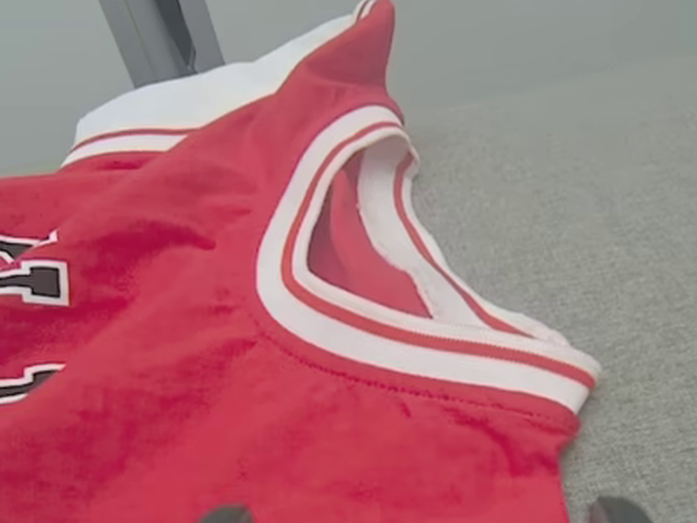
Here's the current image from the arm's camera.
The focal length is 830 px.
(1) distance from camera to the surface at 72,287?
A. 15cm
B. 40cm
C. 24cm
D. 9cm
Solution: C.
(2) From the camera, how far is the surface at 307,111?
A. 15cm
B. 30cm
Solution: B.
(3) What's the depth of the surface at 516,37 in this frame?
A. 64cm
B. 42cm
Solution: A.
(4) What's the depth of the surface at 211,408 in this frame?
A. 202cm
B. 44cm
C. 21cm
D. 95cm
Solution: C.
